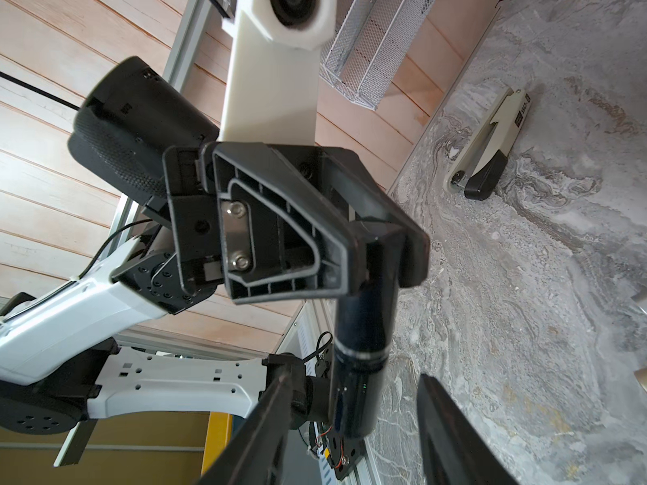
What about the stapler at (487, 155), within 0.81 m of the jaw tips? Write 1 for yes and 0 for no.
Answer:
1
